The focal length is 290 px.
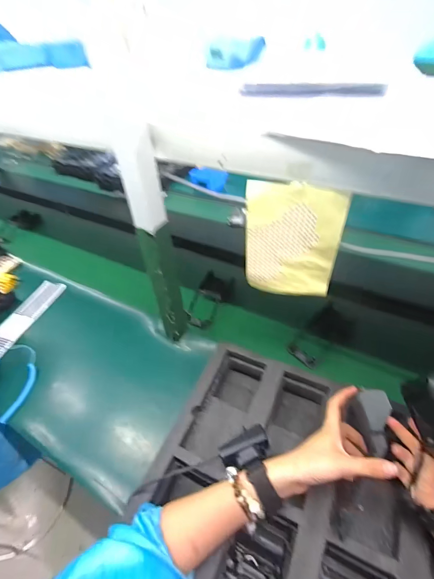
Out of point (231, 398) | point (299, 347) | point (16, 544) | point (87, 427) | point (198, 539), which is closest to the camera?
point (198, 539)

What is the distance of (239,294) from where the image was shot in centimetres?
83.2

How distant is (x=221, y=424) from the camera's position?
1.604 ft

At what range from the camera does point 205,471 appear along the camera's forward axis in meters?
0.427

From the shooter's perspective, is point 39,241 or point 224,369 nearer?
point 224,369

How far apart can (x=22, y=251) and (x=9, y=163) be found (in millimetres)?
984

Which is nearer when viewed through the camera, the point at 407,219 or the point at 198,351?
the point at 198,351

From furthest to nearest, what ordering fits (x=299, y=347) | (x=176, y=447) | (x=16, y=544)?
(x=16, y=544), (x=299, y=347), (x=176, y=447)

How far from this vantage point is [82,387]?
0.837m

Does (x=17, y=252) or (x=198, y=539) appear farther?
(x=17, y=252)

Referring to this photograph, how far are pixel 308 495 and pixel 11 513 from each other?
48.45 inches

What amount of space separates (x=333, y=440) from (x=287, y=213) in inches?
12.02

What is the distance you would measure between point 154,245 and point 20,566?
49.72 inches

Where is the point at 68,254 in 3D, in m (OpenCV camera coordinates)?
(-0.680, -0.159, 1.326)

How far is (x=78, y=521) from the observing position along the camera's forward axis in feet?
3.421

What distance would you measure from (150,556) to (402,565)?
0.982 ft

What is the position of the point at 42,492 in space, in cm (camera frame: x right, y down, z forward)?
(-68.4, 79.5, 113.2)

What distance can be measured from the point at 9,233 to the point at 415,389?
137.6cm

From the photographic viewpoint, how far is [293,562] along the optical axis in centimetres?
35.6

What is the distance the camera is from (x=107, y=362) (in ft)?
2.796

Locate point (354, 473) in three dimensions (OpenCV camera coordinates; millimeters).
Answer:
(166, 222, 349)

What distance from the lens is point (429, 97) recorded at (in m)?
0.459

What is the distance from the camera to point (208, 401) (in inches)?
20.90
